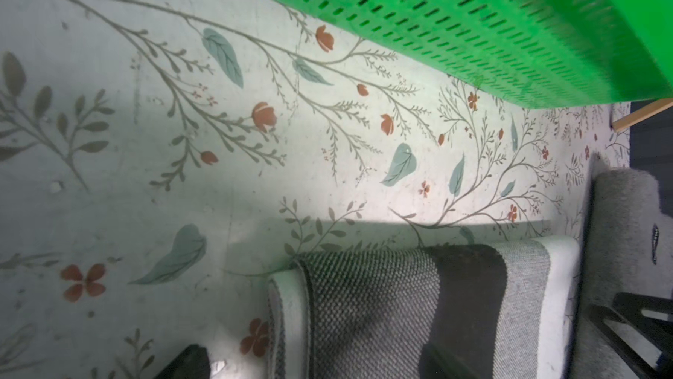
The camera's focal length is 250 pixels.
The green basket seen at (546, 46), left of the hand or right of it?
Right
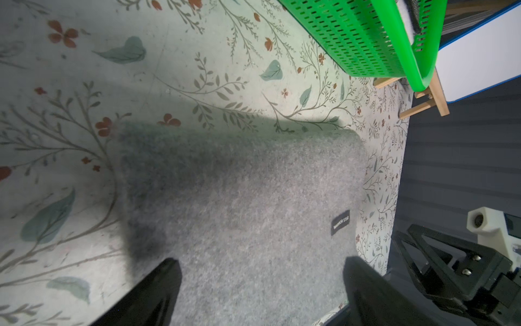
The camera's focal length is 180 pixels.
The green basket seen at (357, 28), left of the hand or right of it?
Right
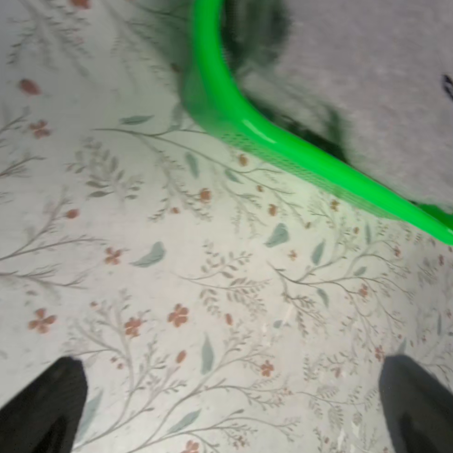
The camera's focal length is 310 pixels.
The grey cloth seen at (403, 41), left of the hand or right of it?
Right
